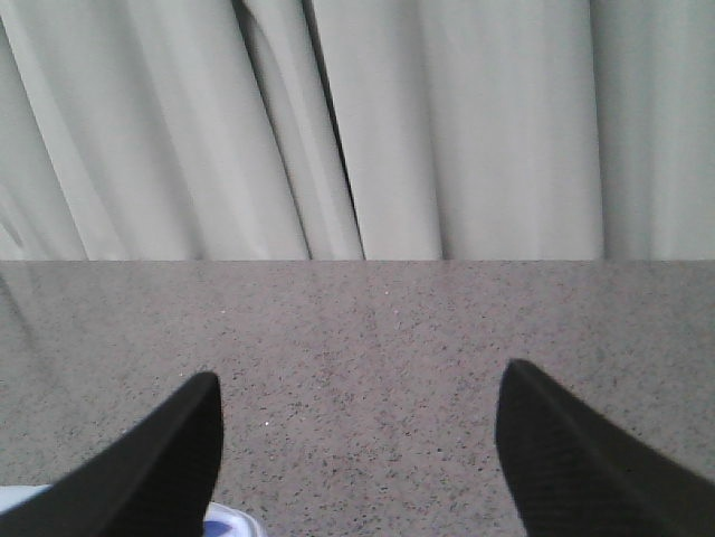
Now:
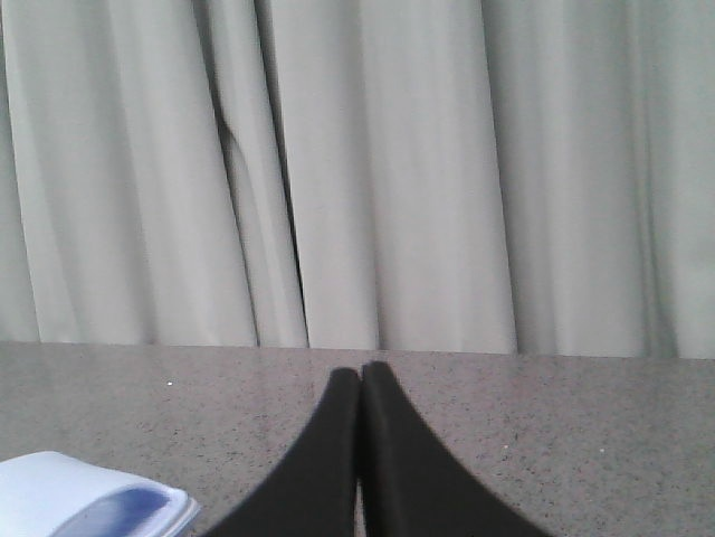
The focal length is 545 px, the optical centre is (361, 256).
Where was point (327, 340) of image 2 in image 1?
[385, 251]
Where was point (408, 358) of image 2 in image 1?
[477, 271]
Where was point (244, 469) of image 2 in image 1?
[311, 427]
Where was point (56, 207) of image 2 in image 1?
[72, 120]
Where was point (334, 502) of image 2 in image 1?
on the gripper
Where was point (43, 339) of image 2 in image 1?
[90, 257]
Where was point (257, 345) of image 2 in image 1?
[309, 258]
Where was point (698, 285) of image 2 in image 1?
out of view
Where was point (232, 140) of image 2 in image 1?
[253, 22]
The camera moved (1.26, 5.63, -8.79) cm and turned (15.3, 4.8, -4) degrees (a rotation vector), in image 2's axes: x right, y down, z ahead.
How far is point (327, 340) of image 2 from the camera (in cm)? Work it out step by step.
Match in image 1: (385, 251)
Lens distortion: small
Corrected for the turn = (385, 251) rotated by (-15.3, -4.8, 4) degrees = (334, 400)
Shift in y = 400 - 340 = 60 px
Pixels from centre = 400 - 256 = 144 px
Depth = (focal length * move down - pixels from centre * move ahead) / shift = (545 * 5.63 - 144 * (-8.79)) / 60 = (3068.35 - (-1265.76)) / 60 = 4334.11 / 60 = 72.2 cm
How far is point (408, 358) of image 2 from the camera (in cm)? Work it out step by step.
Match in image 1: (477, 271)
Lens distortion: small
Corrected for the turn = (477, 271) rotated by (-15.3, -4.8, 4) degrees = (427, 427)
Shift in y = 427 - 358 = 69 px
Pixels from centre = 427 - 256 = 171 px
Depth = (focal length * move down - pixels from centre * move ahead) / shift = (545 * 5.63 - 171 * (-8.79)) / 69 = (3068.35 - (-1503.09)) / 69 = 4571.44 / 69 = 66.3 cm
